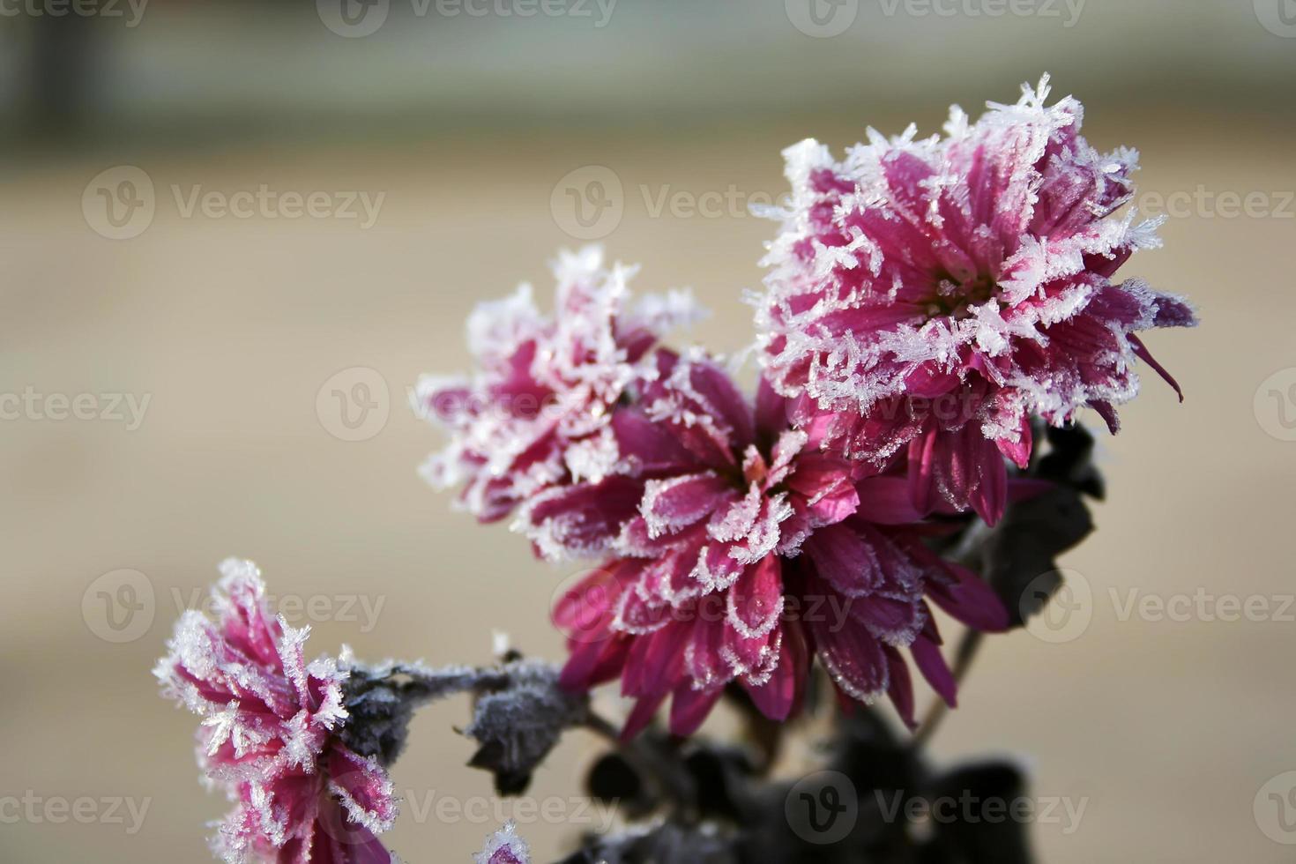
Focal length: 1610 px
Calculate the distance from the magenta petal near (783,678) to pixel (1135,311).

5 cm

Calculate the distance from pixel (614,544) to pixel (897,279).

4 cm

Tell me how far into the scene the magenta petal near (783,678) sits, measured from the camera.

17 cm

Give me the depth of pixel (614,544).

17 cm

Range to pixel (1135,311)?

15 cm

